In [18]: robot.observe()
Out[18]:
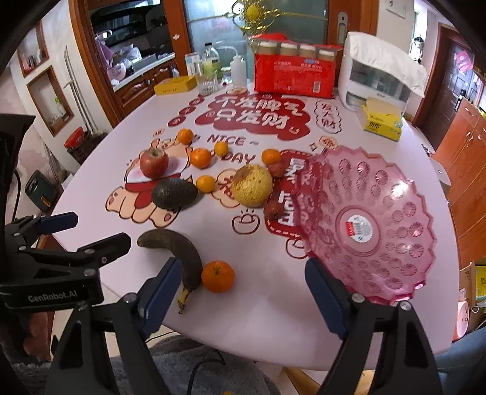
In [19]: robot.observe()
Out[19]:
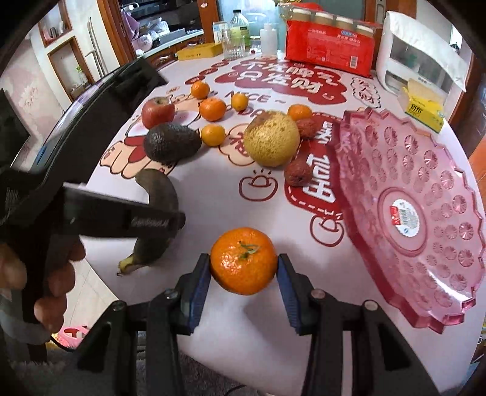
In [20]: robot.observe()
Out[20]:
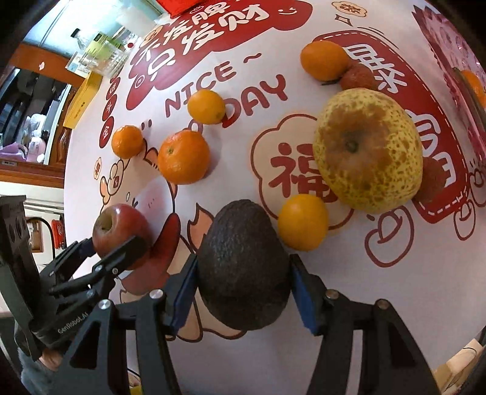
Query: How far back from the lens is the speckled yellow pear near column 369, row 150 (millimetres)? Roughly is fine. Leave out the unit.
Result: 64
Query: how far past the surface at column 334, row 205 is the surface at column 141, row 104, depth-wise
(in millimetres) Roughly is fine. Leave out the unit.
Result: 87
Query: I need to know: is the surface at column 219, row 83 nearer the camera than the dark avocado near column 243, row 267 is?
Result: no
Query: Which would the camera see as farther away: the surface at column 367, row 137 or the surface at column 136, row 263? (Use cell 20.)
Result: surface at column 136, row 263
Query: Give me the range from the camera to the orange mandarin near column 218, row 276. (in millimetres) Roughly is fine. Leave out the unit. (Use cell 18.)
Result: 222
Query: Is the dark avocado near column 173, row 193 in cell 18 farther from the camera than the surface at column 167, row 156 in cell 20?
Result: yes
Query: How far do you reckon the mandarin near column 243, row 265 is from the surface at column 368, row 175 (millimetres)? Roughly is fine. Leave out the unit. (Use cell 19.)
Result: 191
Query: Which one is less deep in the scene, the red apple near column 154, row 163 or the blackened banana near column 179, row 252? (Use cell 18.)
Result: blackened banana
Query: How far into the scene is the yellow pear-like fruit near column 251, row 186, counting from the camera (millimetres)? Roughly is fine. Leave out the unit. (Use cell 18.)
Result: 272
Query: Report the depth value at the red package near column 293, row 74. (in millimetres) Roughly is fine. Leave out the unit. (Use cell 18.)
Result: 478
